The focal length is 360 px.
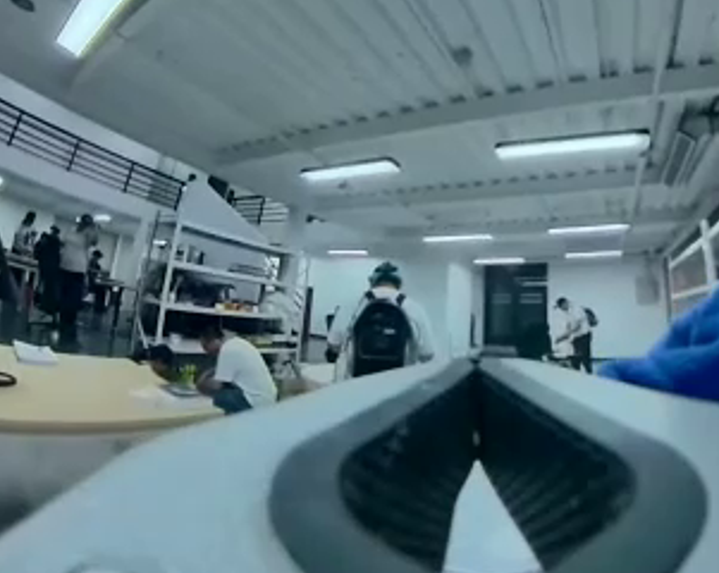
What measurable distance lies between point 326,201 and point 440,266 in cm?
177.5

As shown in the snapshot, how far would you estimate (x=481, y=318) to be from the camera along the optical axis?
492.7 centimetres

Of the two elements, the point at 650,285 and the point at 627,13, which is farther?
the point at 650,285

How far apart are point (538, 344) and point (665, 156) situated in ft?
7.560

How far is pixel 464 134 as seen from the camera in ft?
9.154

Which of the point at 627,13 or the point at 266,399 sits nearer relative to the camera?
the point at 627,13

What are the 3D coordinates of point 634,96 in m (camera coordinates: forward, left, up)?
(1.553, -1.672, 1.107)

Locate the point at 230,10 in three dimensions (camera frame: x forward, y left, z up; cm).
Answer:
(172.3, 86.3, 153.2)

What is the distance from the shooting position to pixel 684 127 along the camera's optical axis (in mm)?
1744

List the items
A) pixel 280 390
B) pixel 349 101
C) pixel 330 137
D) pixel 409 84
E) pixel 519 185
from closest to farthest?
pixel 409 84 → pixel 349 101 → pixel 330 137 → pixel 519 185 → pixel 280 390

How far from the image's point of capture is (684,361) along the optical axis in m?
0.097

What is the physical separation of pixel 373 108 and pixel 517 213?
7.833ft

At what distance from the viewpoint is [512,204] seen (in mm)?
3947

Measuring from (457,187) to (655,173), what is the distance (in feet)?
7.441

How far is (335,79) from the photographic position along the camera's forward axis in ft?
7.600

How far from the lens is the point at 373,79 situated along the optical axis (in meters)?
2.244

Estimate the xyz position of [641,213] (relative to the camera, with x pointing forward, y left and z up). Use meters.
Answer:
(3.344, -3.301, 0.699)

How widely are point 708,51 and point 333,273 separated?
5.139 metres

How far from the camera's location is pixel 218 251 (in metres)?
4.295

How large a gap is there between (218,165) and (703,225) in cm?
485.8

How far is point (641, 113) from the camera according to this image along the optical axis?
194.8cm

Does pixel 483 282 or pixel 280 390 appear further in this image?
pixel 483 282

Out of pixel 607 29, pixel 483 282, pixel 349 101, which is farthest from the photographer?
pixel 483 282
